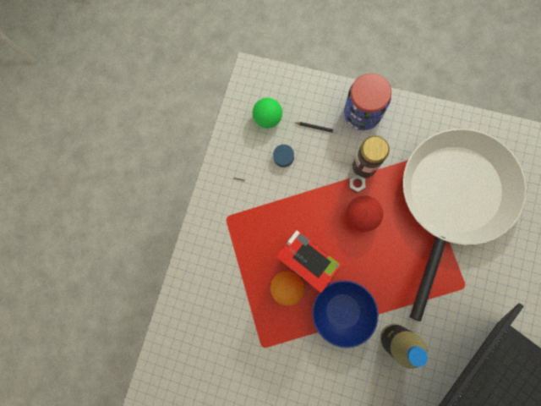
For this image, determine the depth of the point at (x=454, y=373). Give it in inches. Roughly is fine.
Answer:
About 30 in.
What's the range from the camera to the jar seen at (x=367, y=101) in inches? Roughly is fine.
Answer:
About 30 in.
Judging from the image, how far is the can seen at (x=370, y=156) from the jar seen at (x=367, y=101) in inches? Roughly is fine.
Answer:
About 5 in.
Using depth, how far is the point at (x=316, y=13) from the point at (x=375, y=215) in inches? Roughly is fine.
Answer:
About 51 in.
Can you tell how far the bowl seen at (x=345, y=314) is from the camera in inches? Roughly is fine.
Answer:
About 32 in.
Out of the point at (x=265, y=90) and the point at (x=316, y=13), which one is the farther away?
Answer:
The point at (x=316, y=13).
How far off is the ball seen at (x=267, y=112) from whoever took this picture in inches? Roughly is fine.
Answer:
About 33 in.
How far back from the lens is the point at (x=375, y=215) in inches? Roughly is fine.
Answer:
About 30 in.
